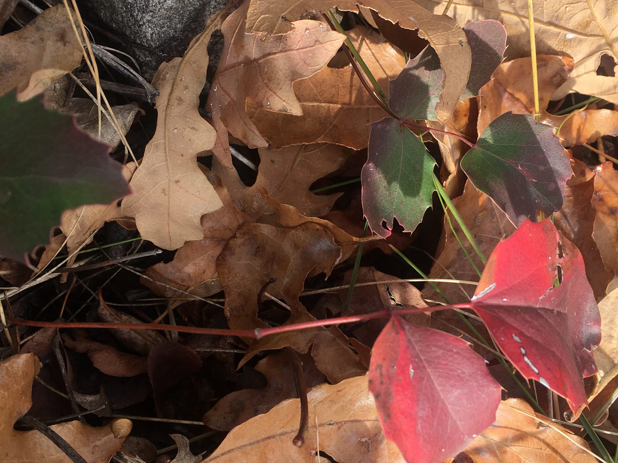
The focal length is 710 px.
camera-to-red plant stem located at <258, 330> distance: 14.7 cm
longest side of the red plant stem located at <258, 330>: 9.6 cm
the bright red leaflet located at <542, 309> depth value: 15.8 cm
